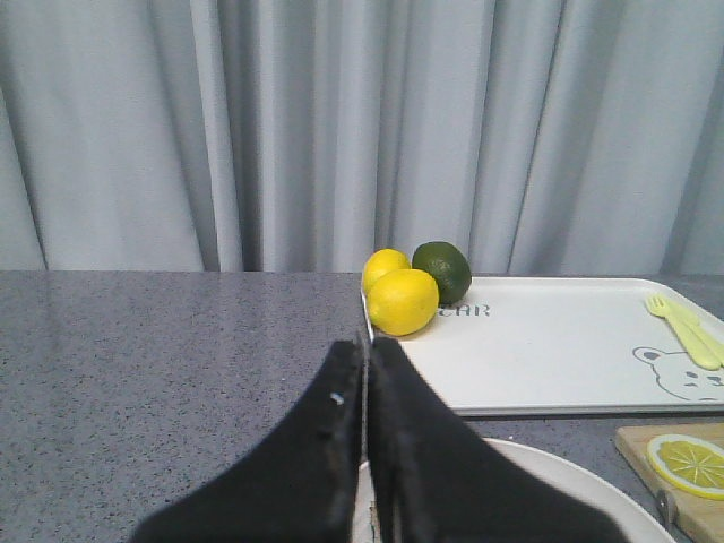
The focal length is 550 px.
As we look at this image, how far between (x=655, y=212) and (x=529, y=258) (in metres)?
0.179

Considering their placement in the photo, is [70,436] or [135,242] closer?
[70,436]

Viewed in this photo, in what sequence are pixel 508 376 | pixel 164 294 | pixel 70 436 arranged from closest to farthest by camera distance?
pixel 70 436
pixel 508 376
pixel 164 294

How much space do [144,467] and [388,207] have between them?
46.3 centimetres

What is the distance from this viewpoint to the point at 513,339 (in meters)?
0.566

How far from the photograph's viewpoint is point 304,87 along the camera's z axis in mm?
702

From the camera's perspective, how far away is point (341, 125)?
696 millimetres

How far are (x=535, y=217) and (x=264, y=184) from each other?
360 mm

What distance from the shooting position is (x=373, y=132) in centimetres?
69.1

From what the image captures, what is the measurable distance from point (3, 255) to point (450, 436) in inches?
30.76

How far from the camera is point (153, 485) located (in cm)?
36.7

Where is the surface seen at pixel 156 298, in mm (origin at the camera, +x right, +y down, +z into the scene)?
(-238, 60, 642)

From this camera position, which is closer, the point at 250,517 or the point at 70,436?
the point at 250,517

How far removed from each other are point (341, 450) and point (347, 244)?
66.2 centimetres

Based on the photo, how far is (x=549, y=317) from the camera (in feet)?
2.026

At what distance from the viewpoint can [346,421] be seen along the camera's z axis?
3.38 inches

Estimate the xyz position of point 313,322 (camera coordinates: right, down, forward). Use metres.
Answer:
(-0.053, 0.082, 0.595)

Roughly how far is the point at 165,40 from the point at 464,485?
2.286 ft

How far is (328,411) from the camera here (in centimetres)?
8.7

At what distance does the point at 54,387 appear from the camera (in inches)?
18.50

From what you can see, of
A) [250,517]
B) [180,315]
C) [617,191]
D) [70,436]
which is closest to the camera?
[250,517]

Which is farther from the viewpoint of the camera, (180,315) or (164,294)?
(164,294)

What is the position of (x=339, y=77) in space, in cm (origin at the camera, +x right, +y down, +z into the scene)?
(-2.8, -20.6, 67.9)
